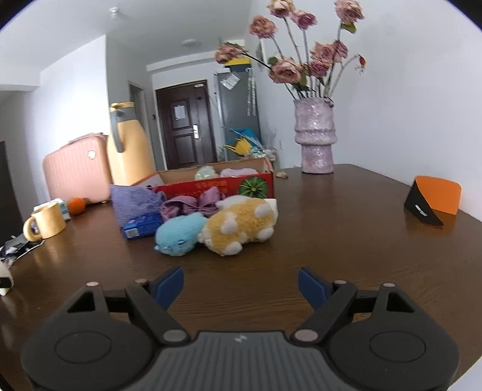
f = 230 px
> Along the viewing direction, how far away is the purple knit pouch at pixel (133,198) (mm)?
399 mm
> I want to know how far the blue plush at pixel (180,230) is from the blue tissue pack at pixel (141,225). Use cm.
11.2 cm
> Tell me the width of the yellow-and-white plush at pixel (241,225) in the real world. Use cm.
9.1 cm
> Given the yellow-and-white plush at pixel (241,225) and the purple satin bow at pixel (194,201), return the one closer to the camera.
the yellow-and-white plush
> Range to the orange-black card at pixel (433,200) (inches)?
12.3 in
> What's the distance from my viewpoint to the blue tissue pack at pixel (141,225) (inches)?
14.5 in
